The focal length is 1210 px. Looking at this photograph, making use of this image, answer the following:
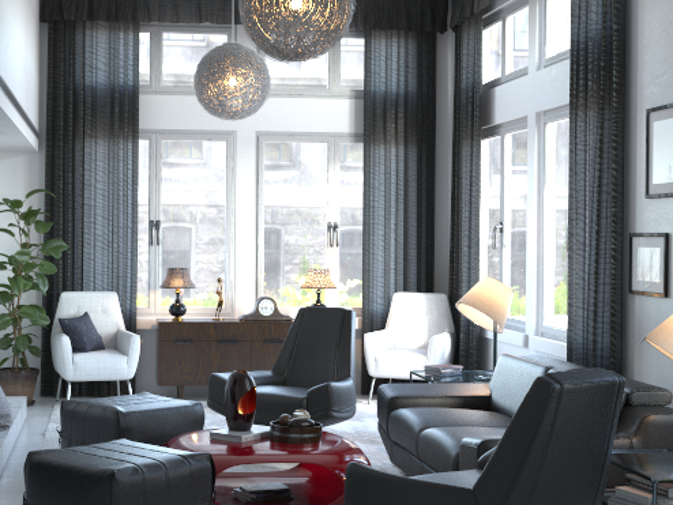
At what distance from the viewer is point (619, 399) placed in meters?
4.08

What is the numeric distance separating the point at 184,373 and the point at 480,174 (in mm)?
2637

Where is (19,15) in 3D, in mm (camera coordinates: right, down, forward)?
(-1902, -1426, 7138)

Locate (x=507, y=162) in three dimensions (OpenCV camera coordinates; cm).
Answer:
(122, -65, 879)

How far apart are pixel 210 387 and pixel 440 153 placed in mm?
3603

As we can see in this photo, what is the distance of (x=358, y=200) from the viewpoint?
31.9 ft

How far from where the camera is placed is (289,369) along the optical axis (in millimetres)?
7362

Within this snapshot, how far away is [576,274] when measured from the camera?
7.03 meters

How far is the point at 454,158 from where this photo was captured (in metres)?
9.52

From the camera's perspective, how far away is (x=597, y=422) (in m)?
4.02

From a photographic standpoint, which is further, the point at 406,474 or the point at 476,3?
the point at 476,3

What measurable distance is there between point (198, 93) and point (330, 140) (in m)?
1.96

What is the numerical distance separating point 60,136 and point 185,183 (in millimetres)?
1042

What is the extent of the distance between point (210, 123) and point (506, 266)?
2564mm

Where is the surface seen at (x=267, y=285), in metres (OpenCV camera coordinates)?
(-0.55, 0.26, 9.59)

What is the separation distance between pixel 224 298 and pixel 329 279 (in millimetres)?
898

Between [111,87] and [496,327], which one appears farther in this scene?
[111,87]

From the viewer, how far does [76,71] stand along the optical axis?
9182 mm

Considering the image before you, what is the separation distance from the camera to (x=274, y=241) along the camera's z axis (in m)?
9.60

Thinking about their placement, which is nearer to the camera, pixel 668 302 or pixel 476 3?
pixel 668 302

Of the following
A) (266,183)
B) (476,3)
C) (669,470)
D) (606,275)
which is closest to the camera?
(669,470)

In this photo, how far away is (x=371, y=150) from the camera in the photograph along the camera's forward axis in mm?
9595

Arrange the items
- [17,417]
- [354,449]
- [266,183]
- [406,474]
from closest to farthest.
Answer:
[354,449] → [406,474] → [17,417] → [266,183]
